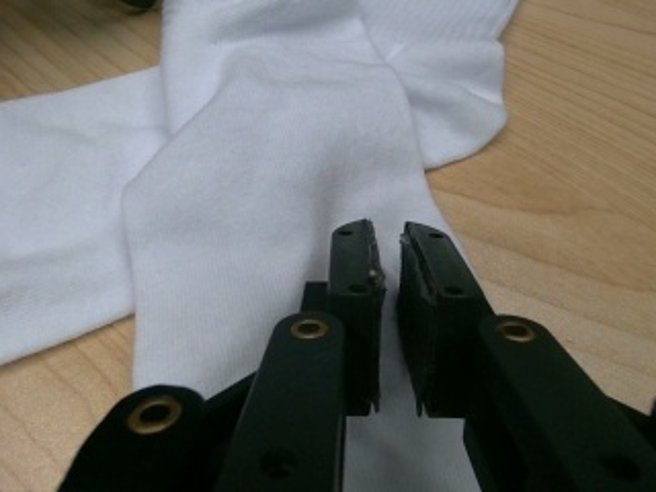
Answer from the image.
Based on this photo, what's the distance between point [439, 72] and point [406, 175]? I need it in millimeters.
About 45 mm apart.
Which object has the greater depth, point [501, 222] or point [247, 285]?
That would be point [501, 222].
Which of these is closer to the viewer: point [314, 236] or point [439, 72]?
Point [314, 236] is closer to the camera.
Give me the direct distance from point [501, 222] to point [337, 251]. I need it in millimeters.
Roughly 58 mm in a straight line.
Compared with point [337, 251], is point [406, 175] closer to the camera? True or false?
False.
